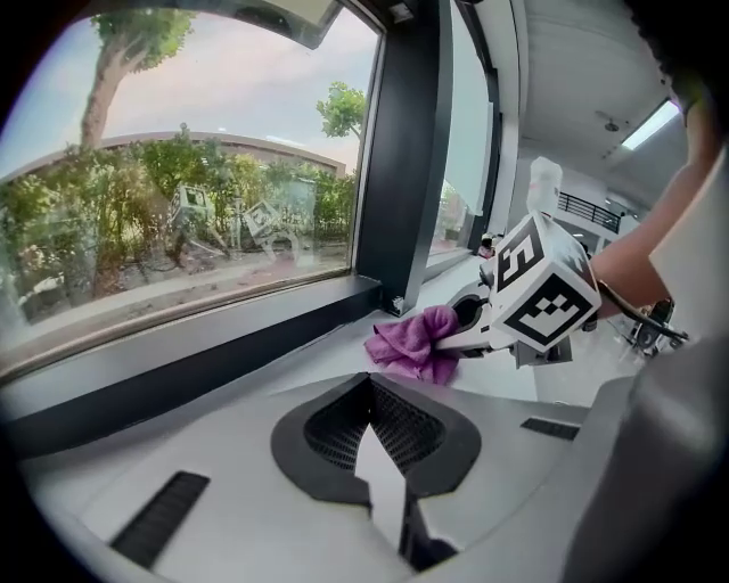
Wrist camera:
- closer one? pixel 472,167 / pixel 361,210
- pixel 361,210
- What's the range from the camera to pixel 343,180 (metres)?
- roughly 0.269m
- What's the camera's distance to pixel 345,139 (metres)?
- roughly 0.237m
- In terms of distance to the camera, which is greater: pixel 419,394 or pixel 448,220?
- pixel 448,220
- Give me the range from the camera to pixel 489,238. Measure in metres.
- roughly 1.480m
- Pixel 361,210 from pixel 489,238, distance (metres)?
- roughly 1.764m
